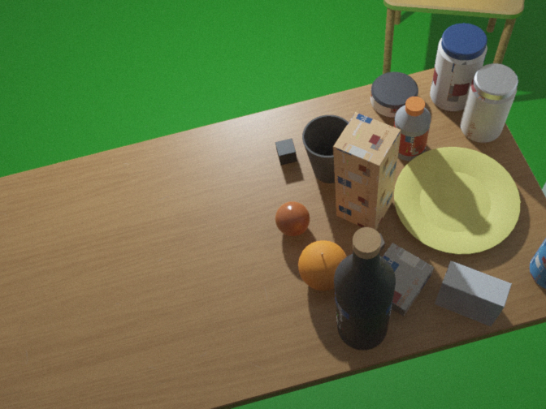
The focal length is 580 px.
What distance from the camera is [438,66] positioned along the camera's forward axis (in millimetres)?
983

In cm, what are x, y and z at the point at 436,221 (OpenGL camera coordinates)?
(26.7, -2.8, -94.4)

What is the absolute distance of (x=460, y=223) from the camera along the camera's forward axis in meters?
0.94

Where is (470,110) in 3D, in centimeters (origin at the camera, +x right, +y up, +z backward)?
(32.9, 15.6, -96.0)

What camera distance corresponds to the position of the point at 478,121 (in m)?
0.96

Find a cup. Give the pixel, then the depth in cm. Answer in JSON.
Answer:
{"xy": [322, 144], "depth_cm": 100.5}

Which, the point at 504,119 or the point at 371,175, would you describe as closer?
the point at 371,175

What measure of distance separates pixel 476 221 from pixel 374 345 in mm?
269

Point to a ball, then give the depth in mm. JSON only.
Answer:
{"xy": [292, 218], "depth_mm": 922}

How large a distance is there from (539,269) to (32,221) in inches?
33.05

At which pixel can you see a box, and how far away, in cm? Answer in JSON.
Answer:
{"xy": [366, 170], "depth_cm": 80.4}

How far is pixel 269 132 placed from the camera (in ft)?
3.53

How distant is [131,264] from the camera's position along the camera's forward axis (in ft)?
3.20

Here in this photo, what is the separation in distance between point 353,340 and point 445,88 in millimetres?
469

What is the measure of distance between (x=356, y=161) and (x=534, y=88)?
1.70 meters

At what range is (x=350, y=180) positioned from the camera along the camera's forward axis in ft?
2.79

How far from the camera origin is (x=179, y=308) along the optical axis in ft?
3.04

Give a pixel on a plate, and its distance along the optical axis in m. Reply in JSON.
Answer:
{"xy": [457, 200], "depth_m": 0.958}

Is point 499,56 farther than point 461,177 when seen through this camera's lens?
Yes

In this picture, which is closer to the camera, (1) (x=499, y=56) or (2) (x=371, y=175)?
(2) (x=371, y=175)

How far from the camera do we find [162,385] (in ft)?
2.86
